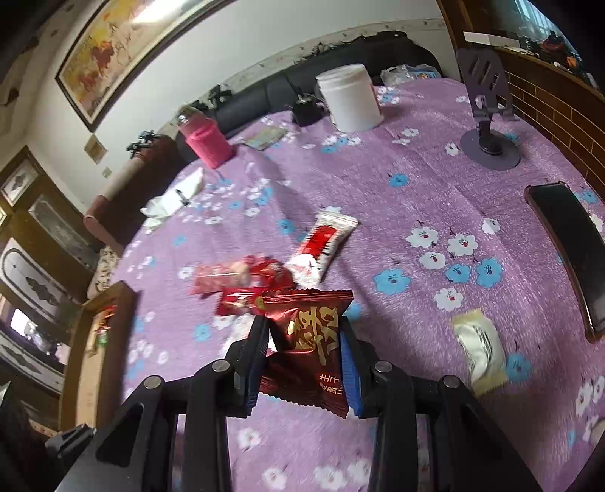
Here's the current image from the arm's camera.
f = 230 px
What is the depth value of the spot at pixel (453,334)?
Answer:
123 millimetres, roughly.
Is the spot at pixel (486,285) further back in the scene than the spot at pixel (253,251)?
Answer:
no
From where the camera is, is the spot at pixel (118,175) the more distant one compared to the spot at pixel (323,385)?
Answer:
yes
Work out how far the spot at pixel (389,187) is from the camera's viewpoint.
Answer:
About 226 millimetres.
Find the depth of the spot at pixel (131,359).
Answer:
Approximately 244 millimetres.
